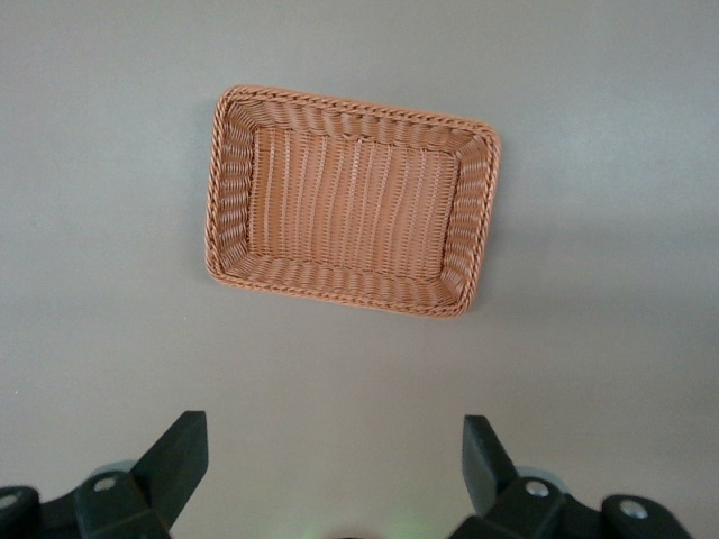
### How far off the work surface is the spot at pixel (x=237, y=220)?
roughly 24mm

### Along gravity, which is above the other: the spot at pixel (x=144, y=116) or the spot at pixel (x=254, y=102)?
the spot at pixel (x=254, y=102)

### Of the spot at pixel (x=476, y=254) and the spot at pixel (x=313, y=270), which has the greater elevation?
the spot at pixel (x=476, y=254)

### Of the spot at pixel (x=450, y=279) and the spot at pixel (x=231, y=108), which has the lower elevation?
the spot at pixel (x=450, y=279)

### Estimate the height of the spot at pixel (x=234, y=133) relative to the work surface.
roughly 37mm

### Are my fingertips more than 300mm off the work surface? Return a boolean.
true

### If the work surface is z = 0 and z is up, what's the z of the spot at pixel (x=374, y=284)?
roughly 27mm

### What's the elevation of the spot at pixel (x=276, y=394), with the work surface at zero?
roughly 0mm

